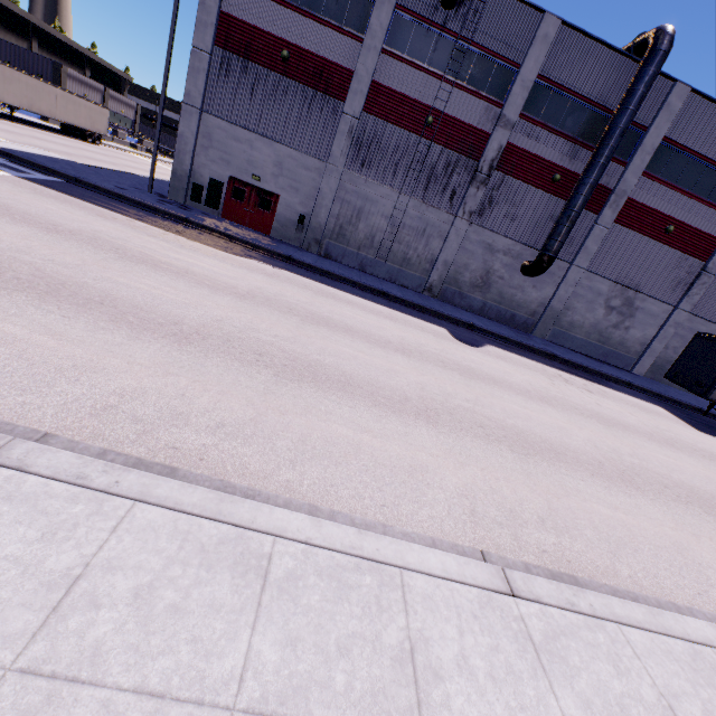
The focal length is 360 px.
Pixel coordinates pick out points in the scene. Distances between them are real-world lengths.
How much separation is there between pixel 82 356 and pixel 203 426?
85.1 inches

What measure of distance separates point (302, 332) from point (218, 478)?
5661 millimetres

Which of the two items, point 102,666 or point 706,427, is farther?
point 706,427

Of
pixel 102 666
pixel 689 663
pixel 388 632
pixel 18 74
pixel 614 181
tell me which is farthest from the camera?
pixel 18 74

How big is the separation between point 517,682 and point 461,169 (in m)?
22.5

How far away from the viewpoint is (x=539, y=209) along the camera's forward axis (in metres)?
21.2

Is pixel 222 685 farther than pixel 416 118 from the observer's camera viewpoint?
No

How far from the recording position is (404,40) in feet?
60.0

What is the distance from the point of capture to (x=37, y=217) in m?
9.95

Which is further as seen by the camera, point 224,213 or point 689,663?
point 224,213

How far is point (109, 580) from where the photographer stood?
252 centimetres

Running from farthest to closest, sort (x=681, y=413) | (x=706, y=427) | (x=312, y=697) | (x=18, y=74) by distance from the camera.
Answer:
1. (x=18, y=74)
2. (x=681, y=413)
3. (x=706, y=427)
4. (x=312, y=697)

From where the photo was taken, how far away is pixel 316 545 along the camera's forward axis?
3.36 m

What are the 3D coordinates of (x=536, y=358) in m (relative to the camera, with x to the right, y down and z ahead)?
(8.99, 0.03, 18.03)

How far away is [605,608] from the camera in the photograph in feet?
12.9

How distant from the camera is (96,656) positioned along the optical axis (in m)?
2.14

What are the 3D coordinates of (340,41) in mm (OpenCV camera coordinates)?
(-879, -16029, 18156)

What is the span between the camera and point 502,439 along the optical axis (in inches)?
305

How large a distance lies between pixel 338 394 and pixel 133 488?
4047mm

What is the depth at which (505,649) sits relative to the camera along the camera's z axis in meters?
3.11

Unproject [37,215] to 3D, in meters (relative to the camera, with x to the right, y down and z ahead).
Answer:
(-9.07, -4.03, 10.12)

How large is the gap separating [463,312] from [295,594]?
20.6 meters

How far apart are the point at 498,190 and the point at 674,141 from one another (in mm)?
9833
